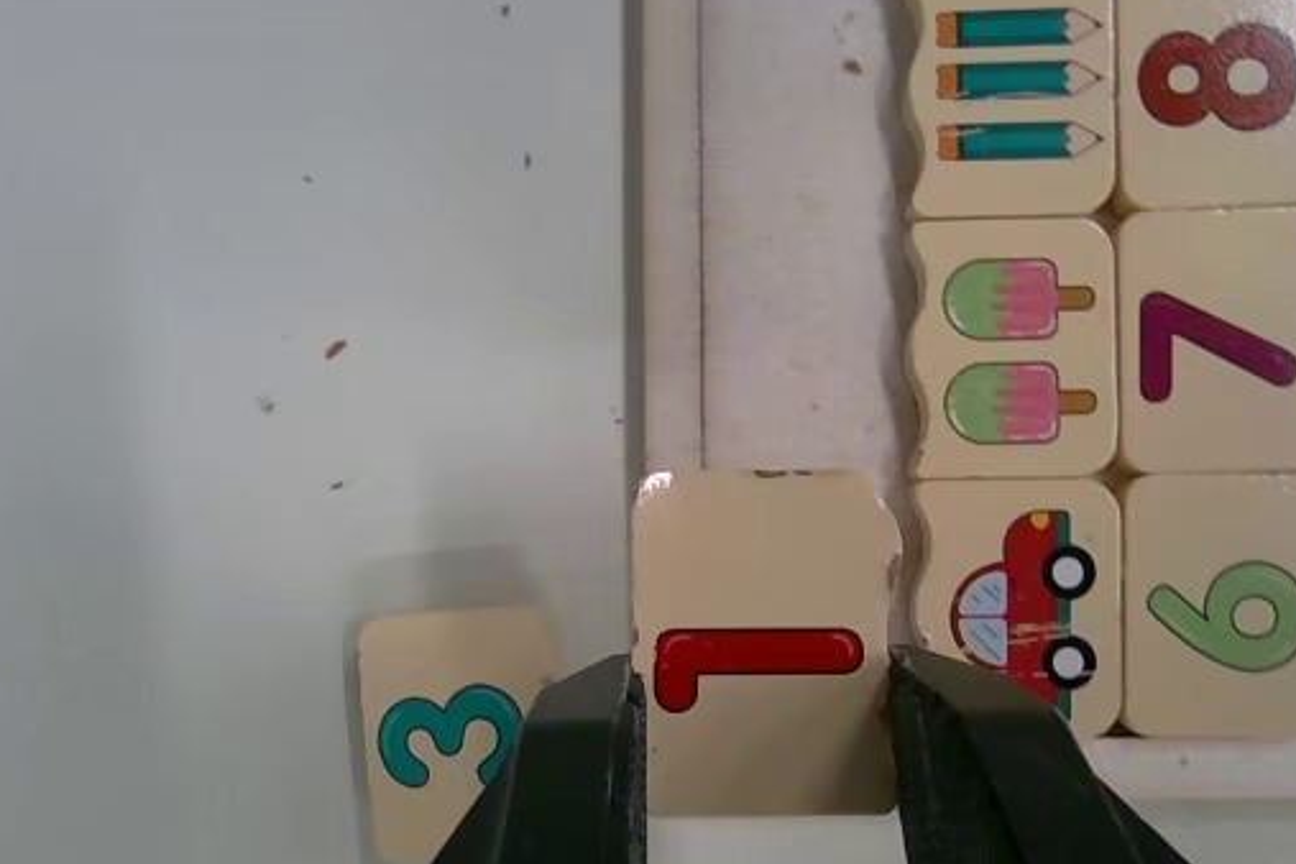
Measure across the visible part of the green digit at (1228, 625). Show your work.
Physical span ≈ 1.3 cm
Edges: (1228, 568), (1228, 665)
Span in the image = 665 − 568 = 97 px
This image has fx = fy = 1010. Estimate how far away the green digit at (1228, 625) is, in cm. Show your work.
Depth = focal length × physical span / span in the image = 1010 × 1.3 / 97 = 13.5 cm
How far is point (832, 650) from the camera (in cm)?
9.8
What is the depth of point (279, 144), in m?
0.15
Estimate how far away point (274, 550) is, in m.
0.15
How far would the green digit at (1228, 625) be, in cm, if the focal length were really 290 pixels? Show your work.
Depth = focal length × physical span / span in the image = 290 × 1.3 / 97 = 3.9 cm
